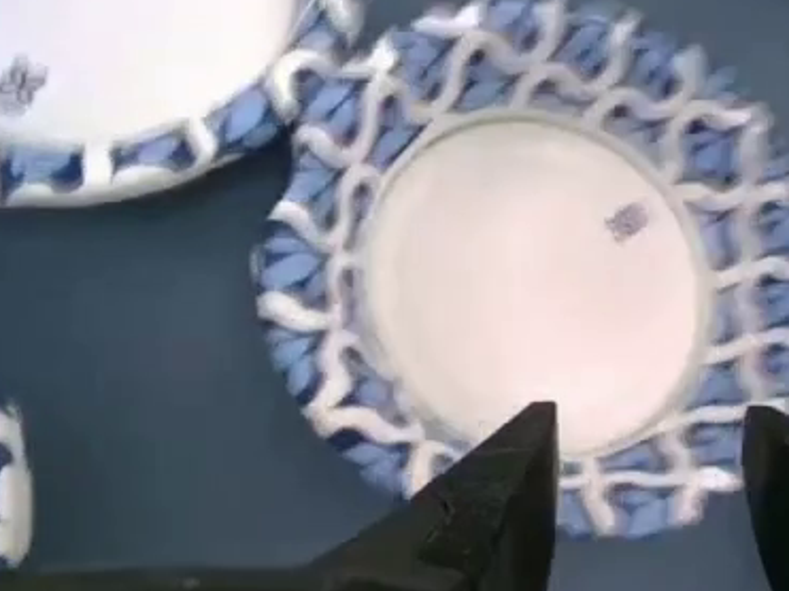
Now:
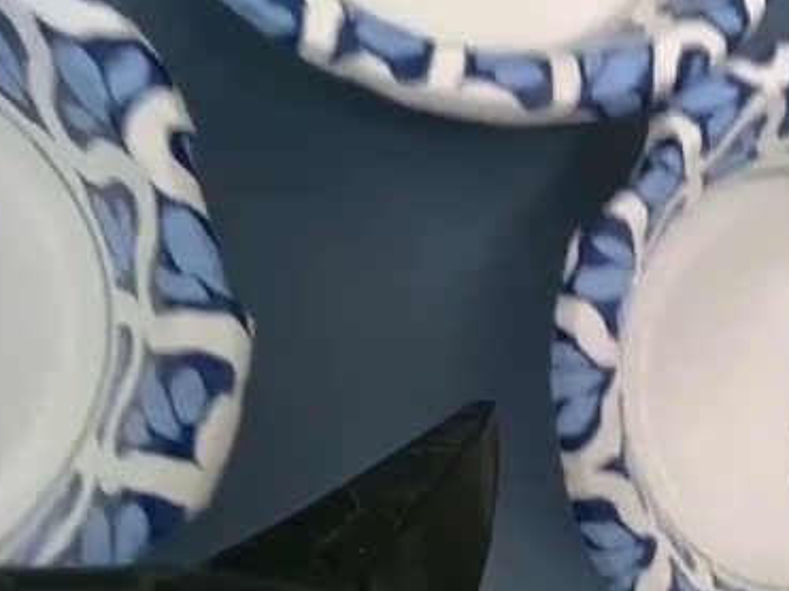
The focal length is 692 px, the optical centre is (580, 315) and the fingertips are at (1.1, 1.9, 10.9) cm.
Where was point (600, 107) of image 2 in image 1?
[241, 144]
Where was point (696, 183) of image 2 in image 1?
[362, 168]
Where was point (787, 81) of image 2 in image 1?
[390, 63]
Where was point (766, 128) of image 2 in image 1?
[402, 103]
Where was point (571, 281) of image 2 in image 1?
[259, 283]
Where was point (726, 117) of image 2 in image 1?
[347, 111]
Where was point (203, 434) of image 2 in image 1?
out of view
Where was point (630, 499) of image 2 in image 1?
[374, 420]
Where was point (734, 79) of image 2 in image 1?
[344, 79]
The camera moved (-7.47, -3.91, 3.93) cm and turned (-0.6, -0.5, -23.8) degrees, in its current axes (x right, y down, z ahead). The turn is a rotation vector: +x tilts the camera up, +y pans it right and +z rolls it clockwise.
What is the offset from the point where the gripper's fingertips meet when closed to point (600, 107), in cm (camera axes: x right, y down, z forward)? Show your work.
Match in image 1: (241, 144)
Lens distortion: small
Corrected for the turn = (241, 144) rotated by (0.6, 0.5, 23.8) degrees = (346, 16)
Parallax in x = 346 − 600 = -254 px
Pixels from centre = 346 − 580 = -234 px
Depth = (focal length × move right − pixels from centre × move ahead) ÷ parallax = (692 × (-7.47) − (-234) × 3.93) ÷ (-254) = (-5169.24 − (-919.62)) ÷ (-254) = -4249.62 ÷ (-254) = 16.7 cm
Right of the camera = (x − centre x) × depth ÷ focal length = (600 − 580) × 16.7 ÷ 692 = 0.5 cm
Down from the camera = (y − centre y) × depth ÷ focal length = (107 − 315) × 16.7 ÷ 692 = -5.0 cm
From the fingertips = (right, down, depth) − fingertips = (0.5, -5.0, 16.7) − (1.1, 1.9, 10.9) = (-0.6, -6.9, 5.8) cm
Would closing now pinch that exact spot? no
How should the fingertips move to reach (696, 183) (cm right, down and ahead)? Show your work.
Match in image 1: (362, 168)
Lens distortion: small
Corrected for the turn = (362, 168) rotated by (0.6, 0.5, 23.8) degrees = (447, 87)
Parallax in x = 447 − 696 = -249 px
Pixels from centre = 447 − 580 = -133 px
Depth = (focal length × move right − pixels from centre × move ahead) ÷ parallax = (692 × (-7.47) − (-133) × 3.93) ÷ (-249) = (-5169.24 − (-522.69)) ÷ (-249) = -4646.55 ÷ (-249) = 18.7 cm
Right of the camera = (x − centre x) × depth ÷ focal length = (696 − 580) × 18.7 ÷ 692 = 3.1 cm
Down from the camera = (y − centre y) × depth ÷ focal length = (183 − 315) × 18.7 ÷ 692 = -3.6 cm
From the fingertips = (right, down, depth) − fingertips = (3.1, -3.6, 18.7) − (1.1, 1.9, 10.9) = (2.0, -5.5, 7.8) cm
Would closing now pinch that exact spot? no
